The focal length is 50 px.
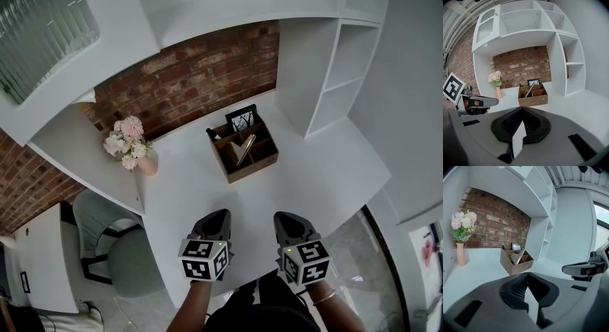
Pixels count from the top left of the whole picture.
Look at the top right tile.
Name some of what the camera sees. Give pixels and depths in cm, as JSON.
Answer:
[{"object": "container", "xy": [532, 100], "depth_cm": 30.9}]

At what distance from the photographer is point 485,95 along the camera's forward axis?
381 millimetres

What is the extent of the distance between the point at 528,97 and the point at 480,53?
0.597 m

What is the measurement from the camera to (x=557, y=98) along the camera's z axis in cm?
34.3

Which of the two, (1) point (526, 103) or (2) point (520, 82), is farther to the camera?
(2) point (520, 82)

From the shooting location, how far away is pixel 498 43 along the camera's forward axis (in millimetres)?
289

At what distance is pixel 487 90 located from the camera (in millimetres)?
423

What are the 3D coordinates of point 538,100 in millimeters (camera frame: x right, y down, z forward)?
(82, 113, 307)

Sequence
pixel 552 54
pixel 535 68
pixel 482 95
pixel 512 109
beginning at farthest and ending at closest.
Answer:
pixel 535 68
pixel 552 54
pixel 482 95
pixel 512 109

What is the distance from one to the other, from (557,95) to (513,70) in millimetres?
552

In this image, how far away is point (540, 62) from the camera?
1.908 feet

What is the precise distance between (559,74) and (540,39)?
0.354 meters

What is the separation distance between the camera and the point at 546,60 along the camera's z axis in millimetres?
576

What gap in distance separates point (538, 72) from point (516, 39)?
0.435 meters

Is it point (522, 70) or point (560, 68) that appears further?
point (522, 70)

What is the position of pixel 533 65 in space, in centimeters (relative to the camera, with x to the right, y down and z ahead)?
(9.2, -21.6, 59.0)

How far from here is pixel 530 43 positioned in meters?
0.397

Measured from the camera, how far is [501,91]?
1.688 feet
